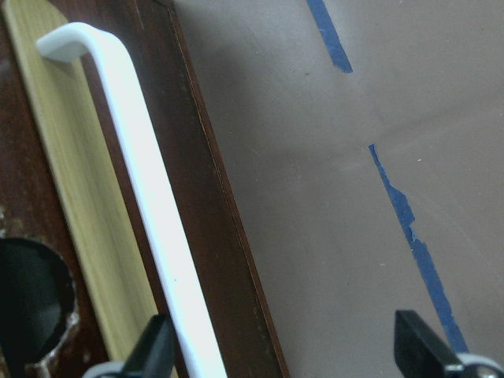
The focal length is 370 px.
The gripper needs to line up with the white handle; what side-to-side move does that take? -> left: 76 mm
